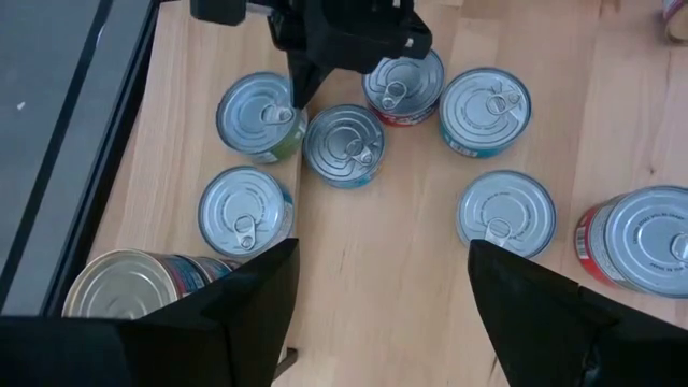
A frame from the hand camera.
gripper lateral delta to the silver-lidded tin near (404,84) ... Right by 4.5 cm.
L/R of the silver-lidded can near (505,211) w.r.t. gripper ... Right.
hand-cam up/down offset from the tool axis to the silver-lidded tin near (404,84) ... Up by 4.3 cm.
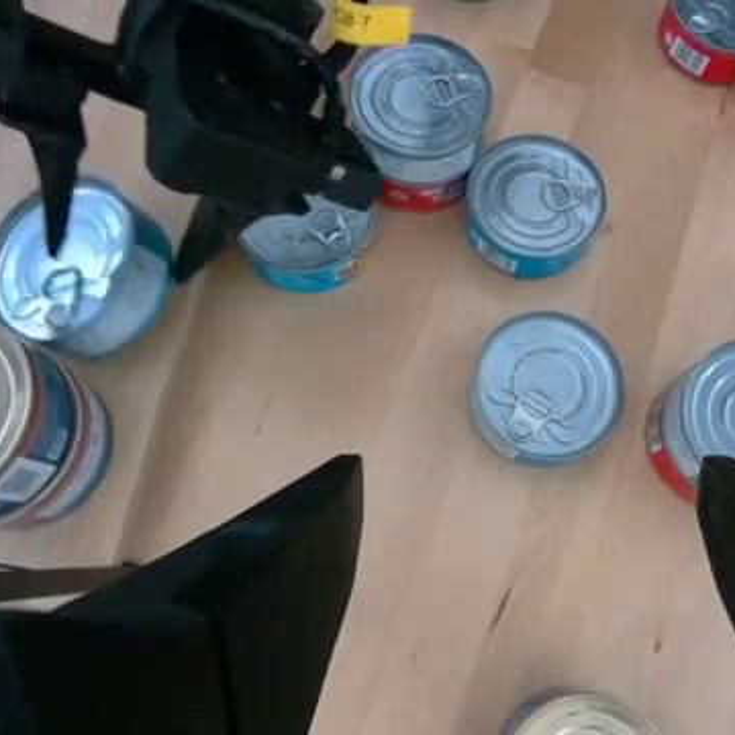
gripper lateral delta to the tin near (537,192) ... Right by 3.9 cm.
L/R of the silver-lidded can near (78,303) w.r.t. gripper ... Left.
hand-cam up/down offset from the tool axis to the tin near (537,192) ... Up by 2.1 cm.
